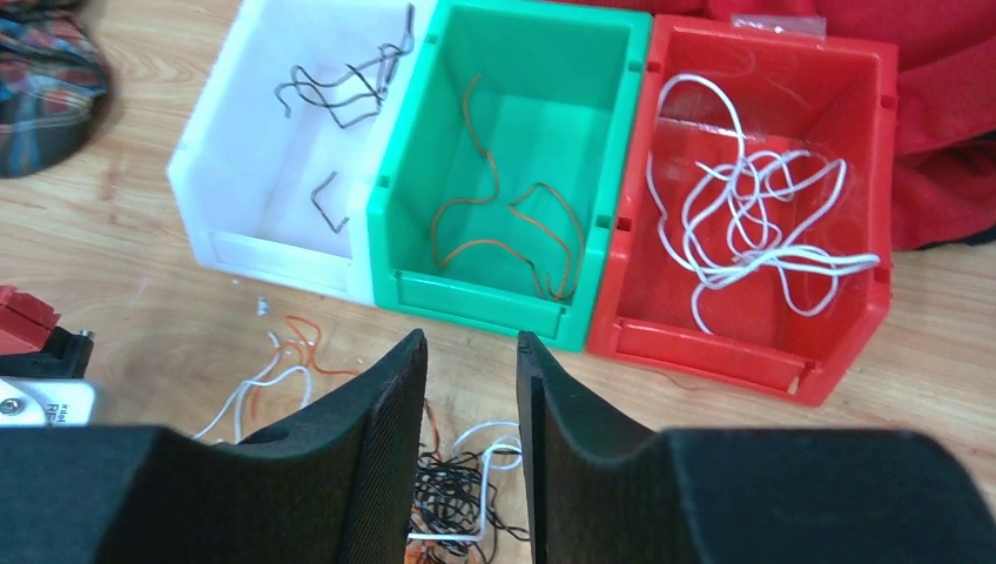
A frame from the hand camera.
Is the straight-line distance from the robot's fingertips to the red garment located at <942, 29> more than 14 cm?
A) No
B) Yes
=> B)
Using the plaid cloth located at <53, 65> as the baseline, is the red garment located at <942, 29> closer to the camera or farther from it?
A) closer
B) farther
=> A)
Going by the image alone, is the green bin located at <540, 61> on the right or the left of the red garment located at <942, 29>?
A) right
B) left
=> B)
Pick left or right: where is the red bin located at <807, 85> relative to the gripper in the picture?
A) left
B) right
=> B)
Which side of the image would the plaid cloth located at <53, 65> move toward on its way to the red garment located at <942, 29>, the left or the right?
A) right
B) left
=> A)
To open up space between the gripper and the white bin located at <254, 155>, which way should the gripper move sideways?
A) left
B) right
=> B)
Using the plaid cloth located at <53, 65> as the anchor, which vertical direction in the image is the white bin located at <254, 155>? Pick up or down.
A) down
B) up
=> A)
